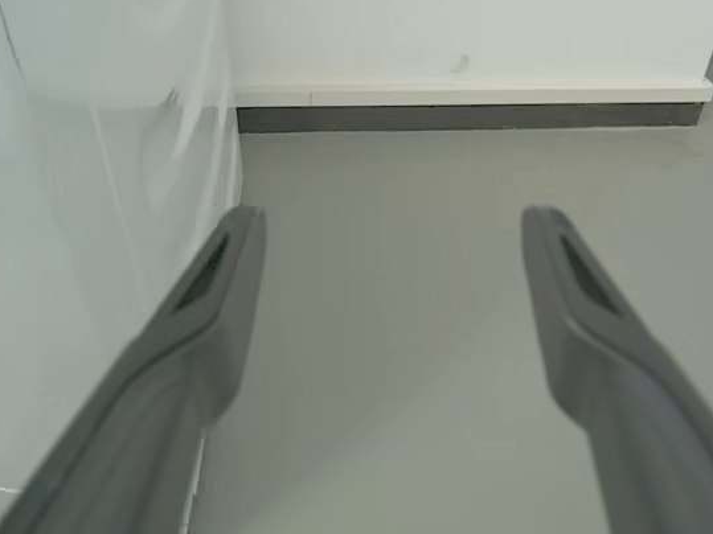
ok so the surface at column 89, row 7 and the surface at column 655, row 446, which one is further away from the camera in this shot
The surface at column 89, row 7
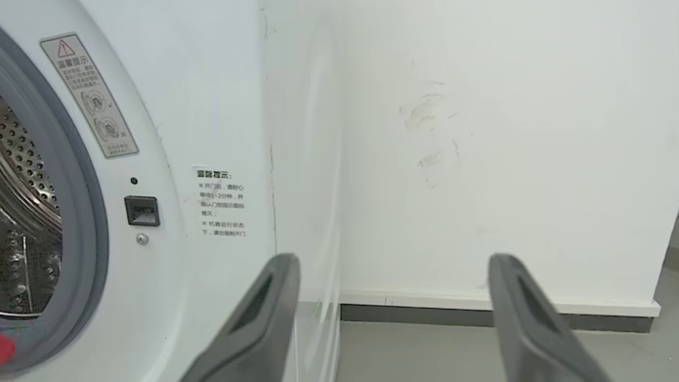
ok so the surface at column 85, row 192 and the surface at column 329, row 34, which one is further away from the camera in this shot
The surface at column 329, row 34
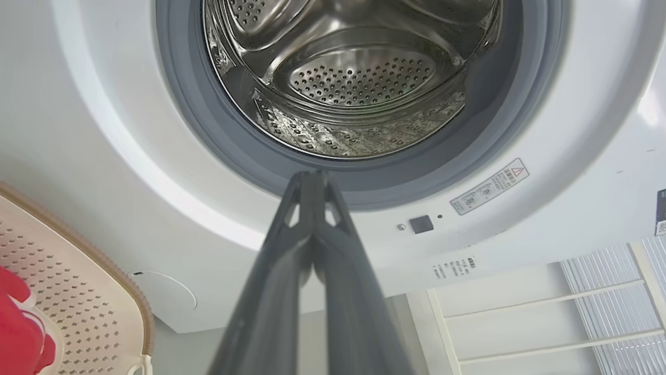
ok so the surface at column 343, row 70 and the surface at column 388, row 281, which one is further away from the camera in this shot
The surface at column 343, row 70
